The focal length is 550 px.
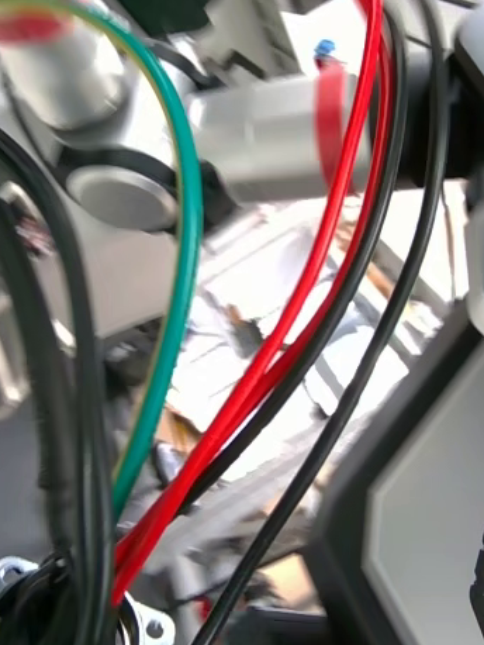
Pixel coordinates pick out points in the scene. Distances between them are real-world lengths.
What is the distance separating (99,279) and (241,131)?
3.800ft

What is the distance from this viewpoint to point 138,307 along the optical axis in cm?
142.0

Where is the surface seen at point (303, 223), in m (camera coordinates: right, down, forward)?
(0.345, -0.563, 3.095)

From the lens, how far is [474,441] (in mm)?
208

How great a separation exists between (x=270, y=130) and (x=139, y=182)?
123 millimetres

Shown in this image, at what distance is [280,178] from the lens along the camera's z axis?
424mm

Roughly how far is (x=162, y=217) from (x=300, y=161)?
0.15 metres

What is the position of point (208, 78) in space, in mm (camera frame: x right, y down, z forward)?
(-29, -217, 479)

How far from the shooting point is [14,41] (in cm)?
34.0

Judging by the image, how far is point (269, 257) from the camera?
3120mm

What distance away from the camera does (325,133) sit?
1.253ft

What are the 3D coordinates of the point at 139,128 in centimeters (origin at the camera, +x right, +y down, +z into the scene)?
(-8.4, -16.0, 44.7)

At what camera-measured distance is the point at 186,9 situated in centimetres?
15.3

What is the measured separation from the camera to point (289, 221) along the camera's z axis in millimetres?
3092

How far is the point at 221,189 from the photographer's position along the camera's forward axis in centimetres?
46.6
